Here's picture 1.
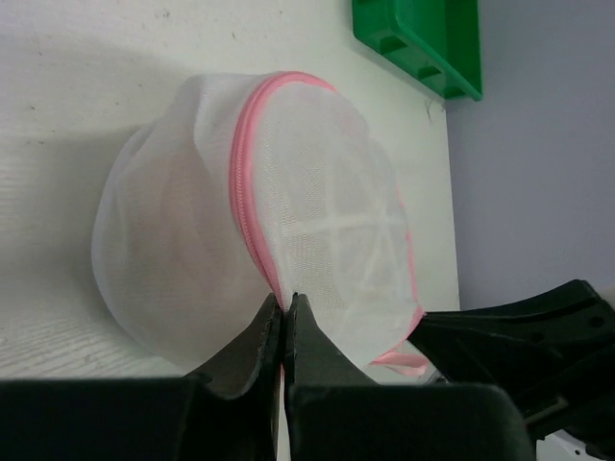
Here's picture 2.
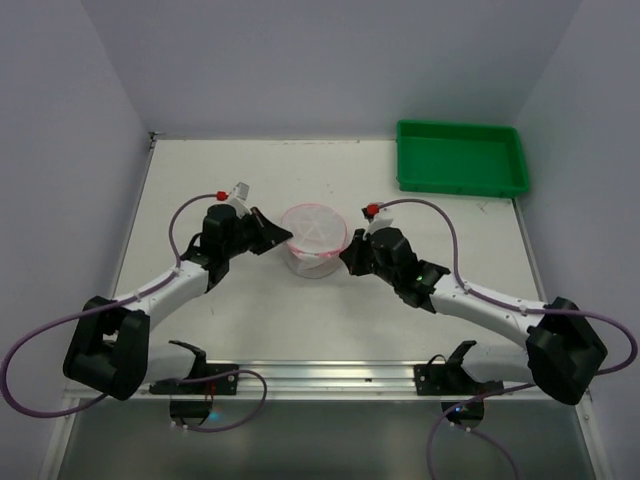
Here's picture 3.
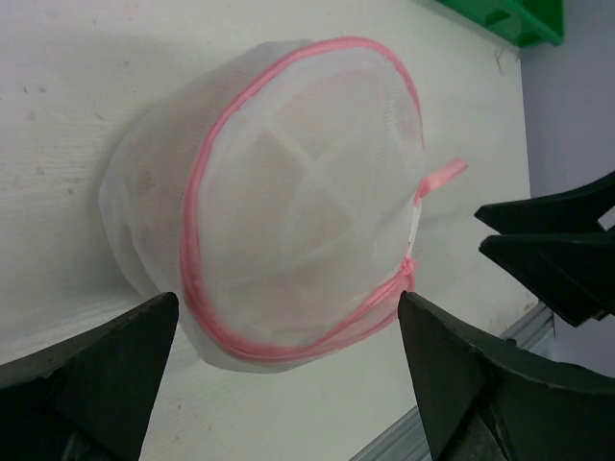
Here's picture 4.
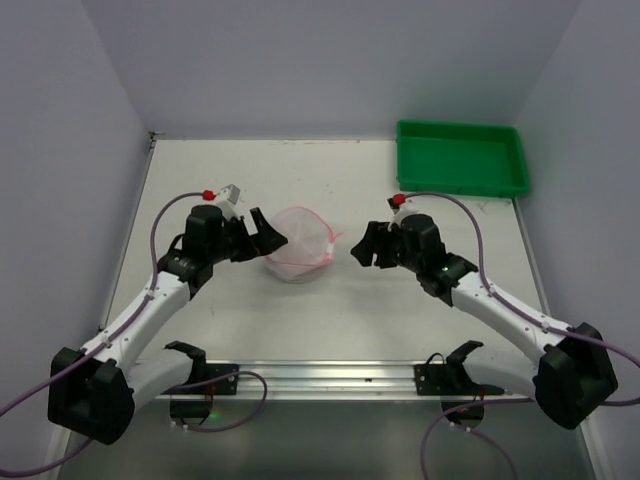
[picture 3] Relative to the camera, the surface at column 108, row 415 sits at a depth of 93 millimeters.
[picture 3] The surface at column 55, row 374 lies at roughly 74 millimeters from the camera.
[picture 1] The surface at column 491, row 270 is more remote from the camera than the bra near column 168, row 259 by 576 millimeters.
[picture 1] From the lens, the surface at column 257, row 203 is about 132 millimeters away.
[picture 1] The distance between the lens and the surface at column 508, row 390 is 237 millimeters.
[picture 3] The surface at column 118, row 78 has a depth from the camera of 236 millimeters.
